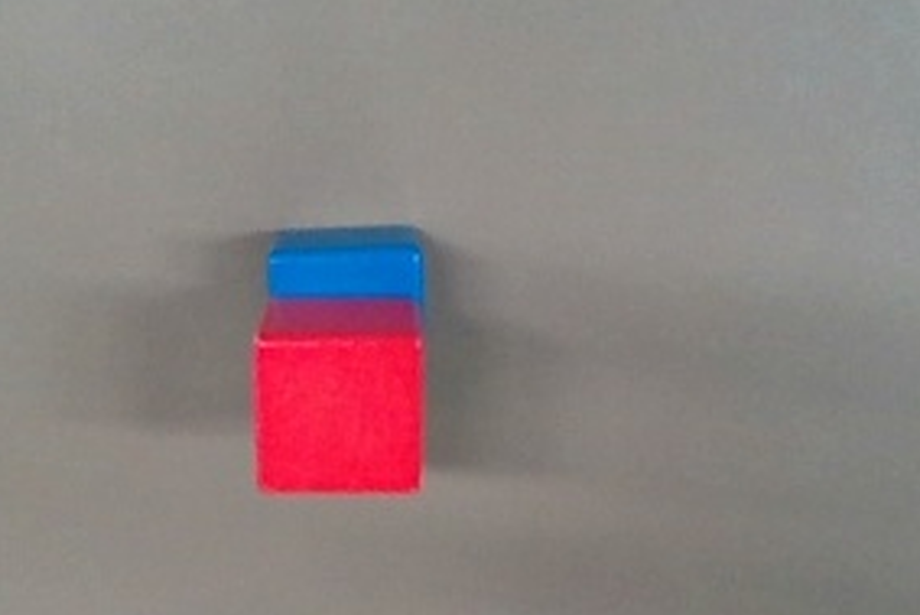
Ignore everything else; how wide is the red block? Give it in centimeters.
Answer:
4.9
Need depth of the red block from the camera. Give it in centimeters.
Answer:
36.0
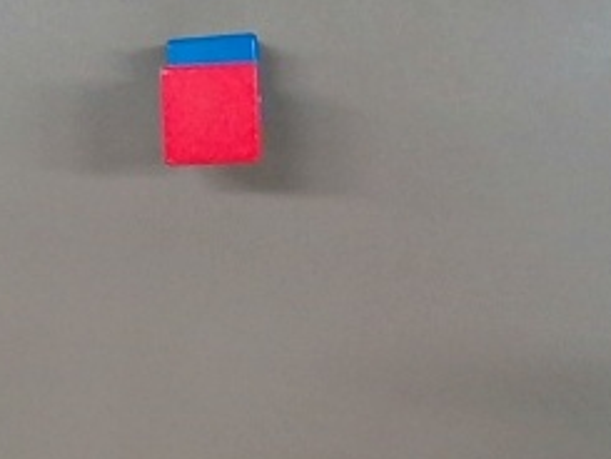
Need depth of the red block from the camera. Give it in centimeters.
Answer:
49.7
